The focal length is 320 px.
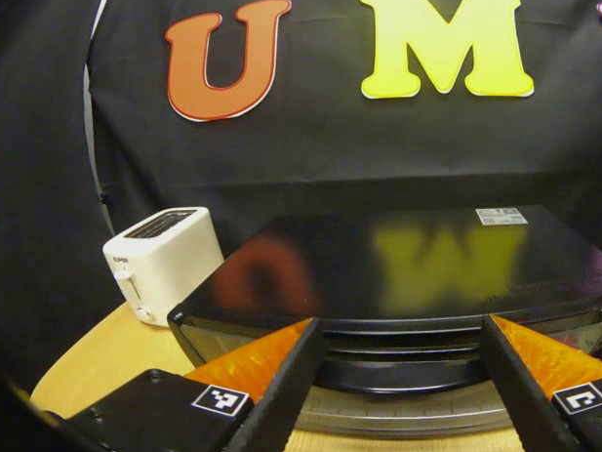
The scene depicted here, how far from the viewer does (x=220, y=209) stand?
2.122ft

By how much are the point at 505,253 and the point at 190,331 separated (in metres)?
0.228

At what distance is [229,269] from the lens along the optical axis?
0.243 m

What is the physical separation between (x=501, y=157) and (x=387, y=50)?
315mm

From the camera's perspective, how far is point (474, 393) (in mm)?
143

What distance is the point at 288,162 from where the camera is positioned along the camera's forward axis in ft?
1.902

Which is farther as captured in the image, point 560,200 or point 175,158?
point 175,158

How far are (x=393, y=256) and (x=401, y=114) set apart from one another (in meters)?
0.387

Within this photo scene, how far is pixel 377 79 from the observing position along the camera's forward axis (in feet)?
1.625

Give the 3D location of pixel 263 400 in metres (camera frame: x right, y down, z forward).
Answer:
(-0.018, 0.064, 0.087)

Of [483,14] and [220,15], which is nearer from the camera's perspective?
[483,14]

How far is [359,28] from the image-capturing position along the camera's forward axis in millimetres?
480

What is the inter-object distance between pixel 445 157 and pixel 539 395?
1.665ft

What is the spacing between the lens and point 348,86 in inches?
20.25

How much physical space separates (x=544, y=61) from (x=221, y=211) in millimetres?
742

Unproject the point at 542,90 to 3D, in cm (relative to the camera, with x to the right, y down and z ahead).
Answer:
(42.9, -28.8, 39.3)

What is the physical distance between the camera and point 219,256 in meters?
0.575

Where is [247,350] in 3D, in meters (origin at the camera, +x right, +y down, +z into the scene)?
(-0.027, 0.060, 0.125)

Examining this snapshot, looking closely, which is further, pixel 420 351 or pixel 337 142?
pixel 337 142

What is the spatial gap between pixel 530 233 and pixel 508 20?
53.4 centimetres

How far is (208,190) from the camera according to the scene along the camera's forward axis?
2.113 feet

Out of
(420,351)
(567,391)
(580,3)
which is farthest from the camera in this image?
(580,3)

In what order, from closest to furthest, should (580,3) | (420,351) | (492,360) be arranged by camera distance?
(492,360) → (420,351) → (580,3)
